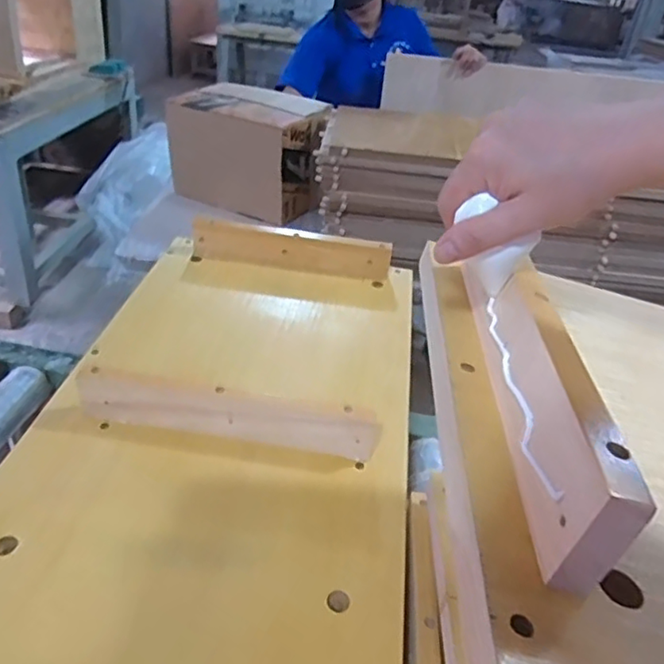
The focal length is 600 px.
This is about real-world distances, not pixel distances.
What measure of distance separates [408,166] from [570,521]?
1.008 metres

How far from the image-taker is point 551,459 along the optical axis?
0.272m

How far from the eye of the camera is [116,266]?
131.2cm

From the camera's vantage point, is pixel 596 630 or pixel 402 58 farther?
pixel 402 58

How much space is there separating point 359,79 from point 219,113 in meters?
0.549

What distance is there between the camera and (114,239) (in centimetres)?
272.7

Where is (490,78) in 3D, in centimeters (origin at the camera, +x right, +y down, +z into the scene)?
(45.0, -72.1, 171.3)

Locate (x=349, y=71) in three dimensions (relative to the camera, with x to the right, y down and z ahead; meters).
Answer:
(0.049, -0.748, 1.735)

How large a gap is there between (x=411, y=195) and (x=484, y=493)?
97.6cm

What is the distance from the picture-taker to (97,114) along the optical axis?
2558mm

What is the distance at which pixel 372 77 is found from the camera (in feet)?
5.776

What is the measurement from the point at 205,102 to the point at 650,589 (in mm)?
1455

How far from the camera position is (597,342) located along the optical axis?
46.4 centimetres

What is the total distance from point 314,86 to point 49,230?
1428mm

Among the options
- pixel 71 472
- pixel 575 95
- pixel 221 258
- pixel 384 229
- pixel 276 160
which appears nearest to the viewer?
pixel 71 472

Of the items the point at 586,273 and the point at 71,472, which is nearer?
the point at 71,472

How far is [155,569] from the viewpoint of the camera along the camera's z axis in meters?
0.512

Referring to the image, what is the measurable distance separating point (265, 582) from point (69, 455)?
243 mm

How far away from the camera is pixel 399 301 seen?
87.9cm

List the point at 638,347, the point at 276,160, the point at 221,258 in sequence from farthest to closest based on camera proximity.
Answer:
the point at 276,160, the point at 221,258, the point at 638,347

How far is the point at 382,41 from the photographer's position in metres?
1.769

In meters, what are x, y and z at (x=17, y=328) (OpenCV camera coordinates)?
(-1.178, -0.013, 2.257)

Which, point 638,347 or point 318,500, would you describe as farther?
point 318,500
